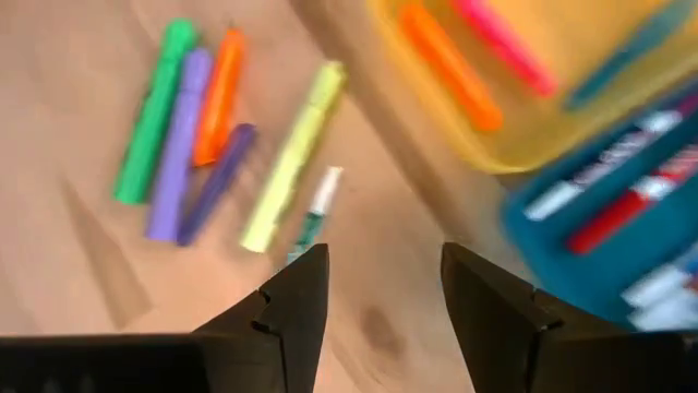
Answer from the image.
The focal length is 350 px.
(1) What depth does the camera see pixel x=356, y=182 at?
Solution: Around 21.7 centimeters.
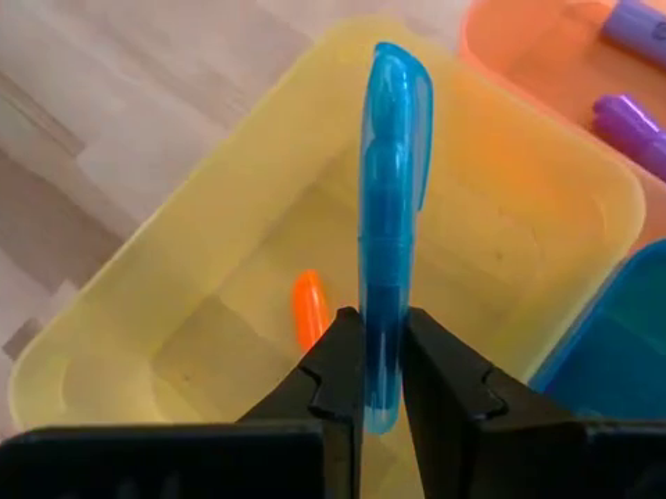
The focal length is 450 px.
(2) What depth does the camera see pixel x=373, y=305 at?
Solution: Around 9.8 centimeters.
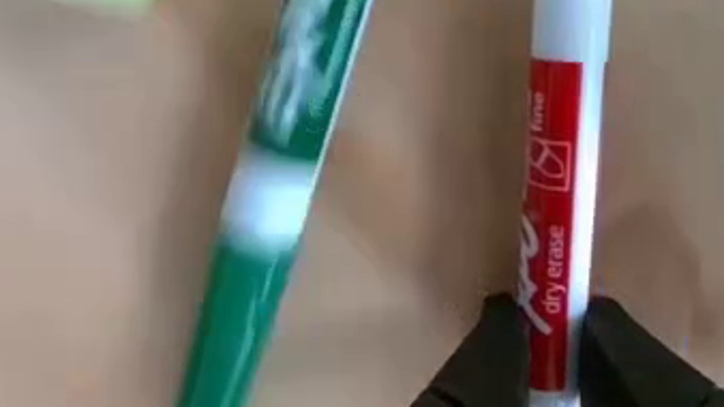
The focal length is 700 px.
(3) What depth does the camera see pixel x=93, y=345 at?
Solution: Around 12.1 centimeters.
